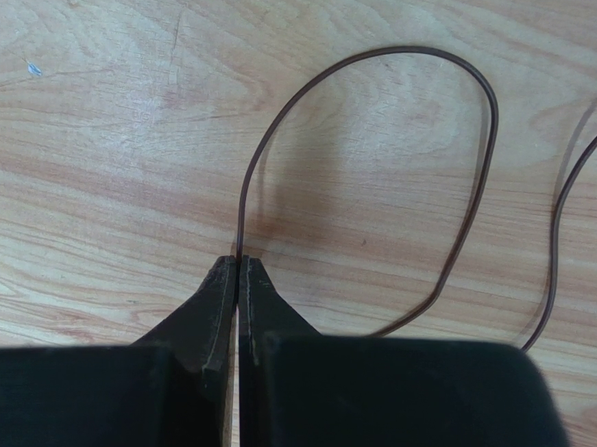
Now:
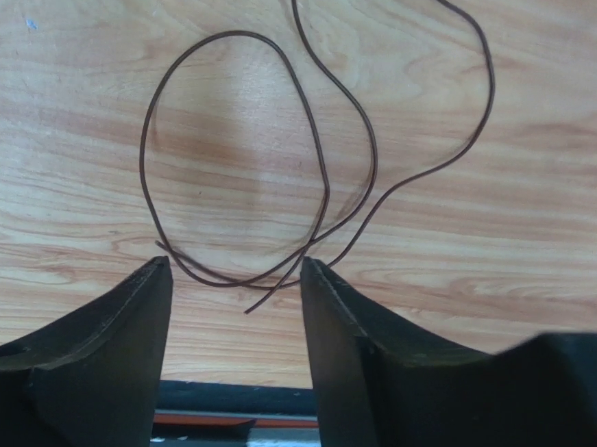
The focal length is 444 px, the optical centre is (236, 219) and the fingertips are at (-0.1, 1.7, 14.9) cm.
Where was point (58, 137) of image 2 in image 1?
[68, 196]
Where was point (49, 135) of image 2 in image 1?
[59, 193]
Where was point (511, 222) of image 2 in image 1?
out of view
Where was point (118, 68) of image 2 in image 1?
[130, 118]
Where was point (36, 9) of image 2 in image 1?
[38, 52]
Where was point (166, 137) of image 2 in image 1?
[188, 201]
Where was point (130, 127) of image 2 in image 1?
[146, 188]
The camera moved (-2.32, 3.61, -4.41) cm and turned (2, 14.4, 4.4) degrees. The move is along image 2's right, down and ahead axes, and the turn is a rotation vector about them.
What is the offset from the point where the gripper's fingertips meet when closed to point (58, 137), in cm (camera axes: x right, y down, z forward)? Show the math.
In image 1: (68, 196)
Lens distortion: small
Corrected for the turn = (68, 196) rotated by (-2, -14.4, -4.4) degrees = (-77, 229)
Shift in x = -77 − 58 = -135 px
Pixels from centre = -77 − 236 = -313 px
Depth = (focal length × move right − pixels from centre × move ahead) / shift = (444 × (-2.32) − (-313) × (-4.41)) / (-135) = (-1030.08 − 1380.33) / (-135) = -2410.41 / (-135) = 17.9 cm
Right of the camera = (x − centre x) × depth / focal length = (58 − 236) × 17.9 / 444 = -7.2 cm
Down from the camera = (y − centre y) × depth / focal length = (137 − 219) × 17.9 / 444 = -3.3 cm
Offset = (right, down, depth) − fingertips = (-7.2, -3.3, 17.9) − (-0.1, 1.7, 14.9) = (-7.1, -5.0, 3.0) cm
Is that point where the fingertips would close? no
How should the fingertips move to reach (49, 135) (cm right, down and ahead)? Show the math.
In image 1: (59, 193)
Lens distortion: small
Corrected for the turn = (59, 193) rotated by (-2, -14.4, -4.4) degrees = (-89, 226)
Shift in x = -89 − 49 = -138 px
Pixels from centre = -89 − 236 = -325 px
Depth = (focal length × move right − pixels from centre × move ahead) / shift = (444 × (-2.32) − (-325) × (-4.41)) / (-138) = (-1030.08 − 1433.25) / (-138) = -2463.33 / (-138) = 17.9 cm
Right of the camera = (x − centre x) × depth / focal length = (49 − 236) × 17.9 / 444 = -7.5 cm
Down from the camera = (y − centre y) × depth / focal length = (135 − 219) × 17.9 / 444 = -3.4 cm
Offset = (right, down, depth) − fingertips = (-7.5, -3.4, 17.9) − (-0.1, 1.7, 14.9) = (-7.4, -5.1, 3.0) cm
Is that point where the fingertips would close? no
